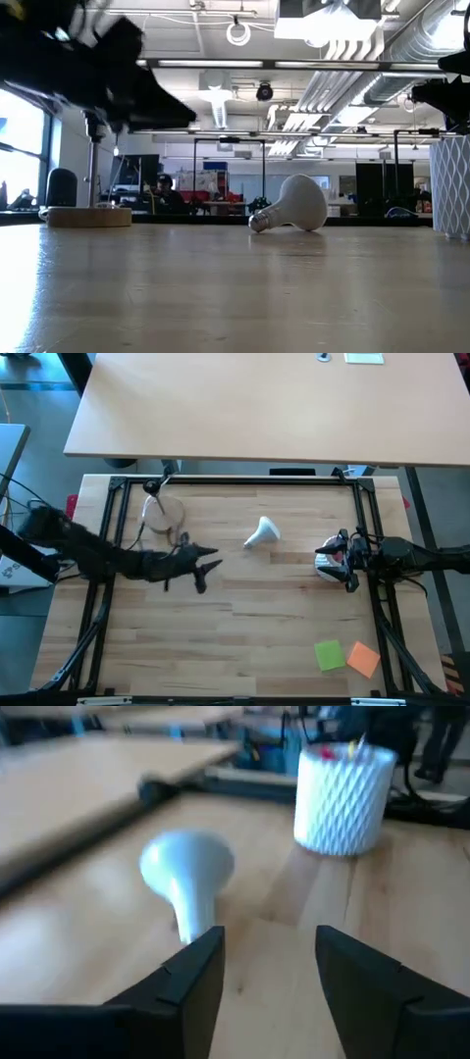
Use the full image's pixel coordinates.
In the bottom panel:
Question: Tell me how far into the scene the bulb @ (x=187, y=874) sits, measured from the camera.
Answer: approx. 0.270 m

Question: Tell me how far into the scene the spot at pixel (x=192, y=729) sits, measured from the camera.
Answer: approx. 1.823 m

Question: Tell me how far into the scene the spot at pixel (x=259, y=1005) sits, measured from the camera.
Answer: approx. 0.245 m

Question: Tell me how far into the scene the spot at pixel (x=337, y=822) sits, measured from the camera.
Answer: approx. 0.406 m

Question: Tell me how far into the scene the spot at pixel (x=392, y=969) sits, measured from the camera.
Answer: approx. 0.071 m

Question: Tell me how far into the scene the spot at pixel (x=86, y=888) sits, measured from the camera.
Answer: approx. 0.392 m

